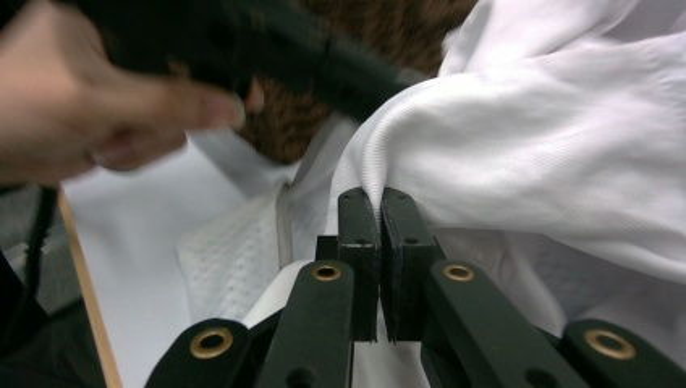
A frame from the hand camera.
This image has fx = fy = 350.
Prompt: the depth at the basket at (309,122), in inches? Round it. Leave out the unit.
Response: 10

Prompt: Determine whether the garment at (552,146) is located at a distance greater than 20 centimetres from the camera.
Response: No.

